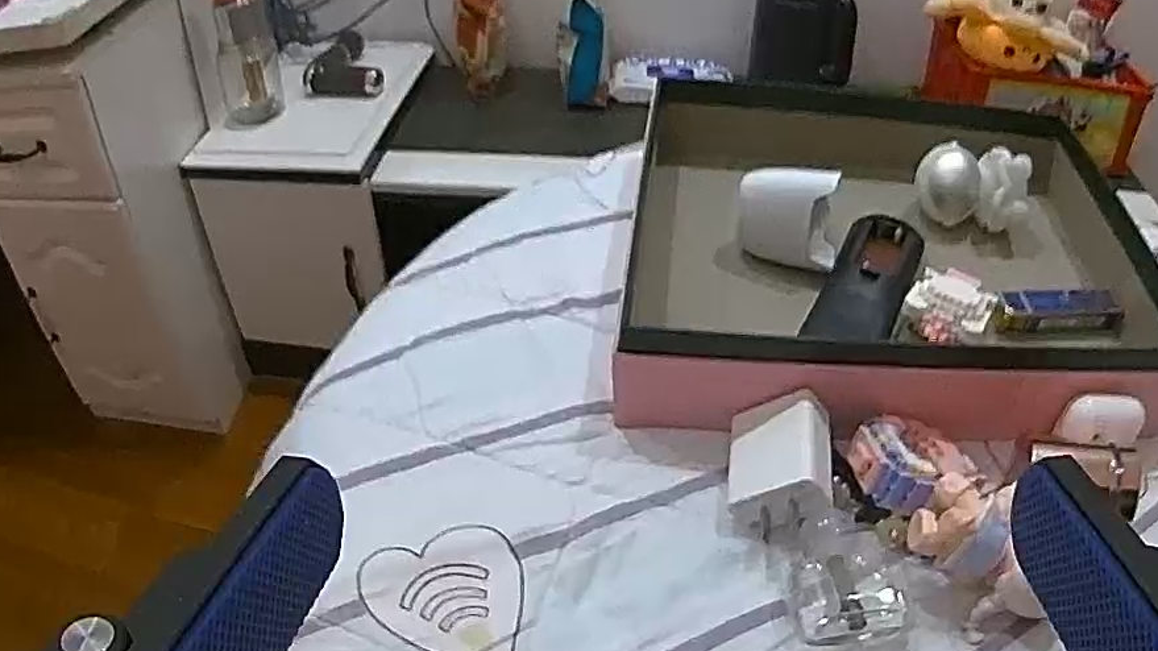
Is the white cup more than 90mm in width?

no

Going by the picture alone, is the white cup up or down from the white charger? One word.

up

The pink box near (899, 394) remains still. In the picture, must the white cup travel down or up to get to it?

down

